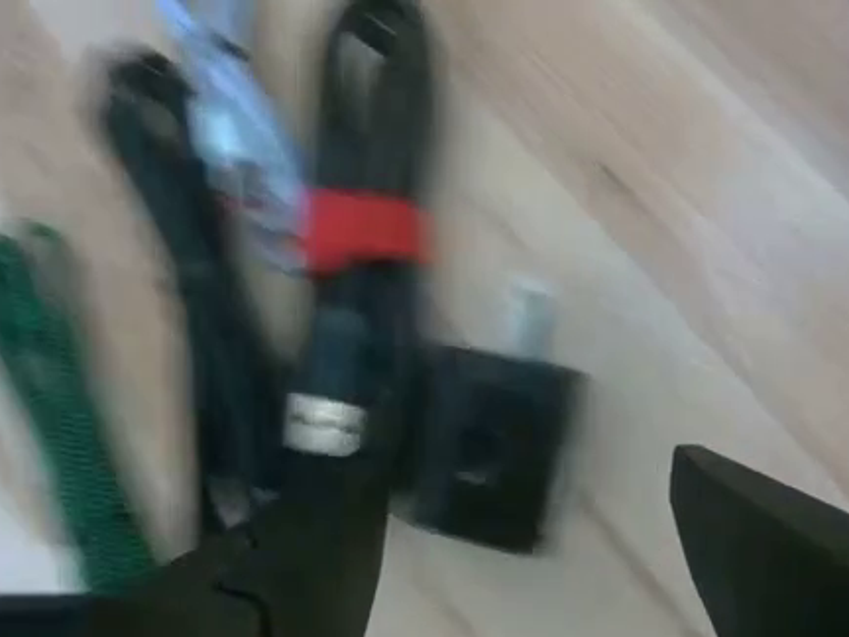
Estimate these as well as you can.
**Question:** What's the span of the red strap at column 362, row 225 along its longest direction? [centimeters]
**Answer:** around 3 cm

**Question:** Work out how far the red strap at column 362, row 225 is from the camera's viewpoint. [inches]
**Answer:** Its depth is about 6 in.

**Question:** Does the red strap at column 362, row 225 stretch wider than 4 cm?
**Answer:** no

